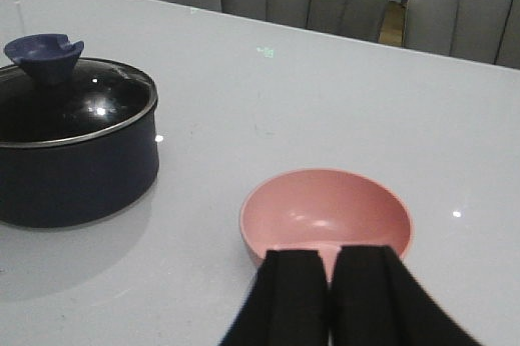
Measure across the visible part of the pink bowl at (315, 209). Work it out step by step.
True span ≈ 13.5 cm
Edges: (240, 224), (411, 224)
Span in the image = 411 − 240 = 171 px
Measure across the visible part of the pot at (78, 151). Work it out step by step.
True span ≈ 16.1 cm
Edges: (79, 42), (79, 223)
Span in the image = 223 − 42 = 181 px
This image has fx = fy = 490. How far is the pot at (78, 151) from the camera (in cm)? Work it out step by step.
Distance = focal length × true span ÷ span in the image = 490 × 16.1 ÷ 181 = 43.6 cm
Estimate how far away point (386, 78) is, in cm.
77.8
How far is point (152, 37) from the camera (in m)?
0.847
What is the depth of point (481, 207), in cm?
51.0
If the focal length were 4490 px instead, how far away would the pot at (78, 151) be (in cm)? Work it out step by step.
Distance = focal length × true span ÷ span in the image = 4490 × 16.1 ÷ 181 = 399.4 cm
